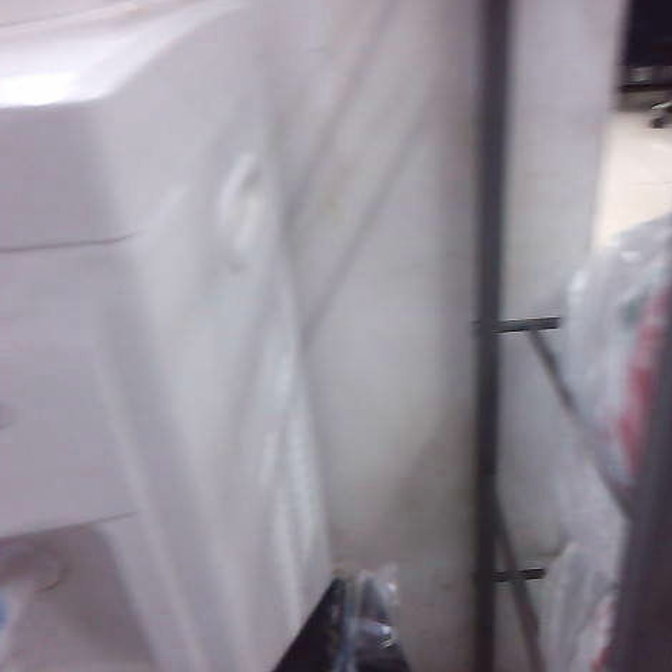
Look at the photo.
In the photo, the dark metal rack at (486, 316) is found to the right of the gripper.
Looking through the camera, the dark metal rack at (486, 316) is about 0.534 metres away.
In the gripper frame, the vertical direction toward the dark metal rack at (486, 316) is down.
